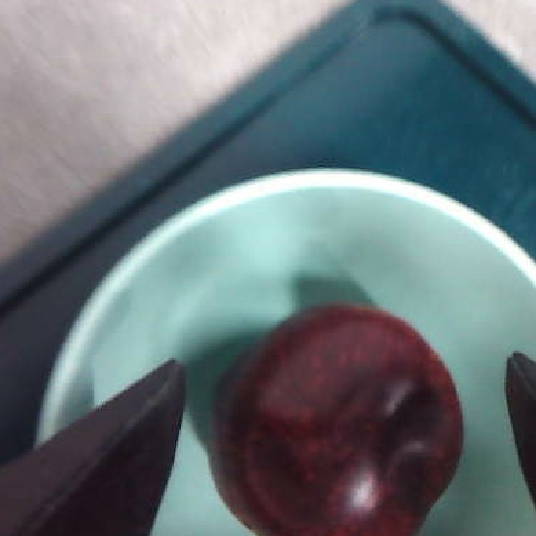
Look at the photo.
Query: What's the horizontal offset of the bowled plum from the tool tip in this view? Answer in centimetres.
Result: Roughly 0.3 cm to the left for the bowled plum.
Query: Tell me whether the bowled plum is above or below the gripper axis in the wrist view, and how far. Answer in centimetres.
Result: Offset is 1.7 cm down.
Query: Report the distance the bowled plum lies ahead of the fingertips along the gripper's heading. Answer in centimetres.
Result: Around 0.5 cm to go.
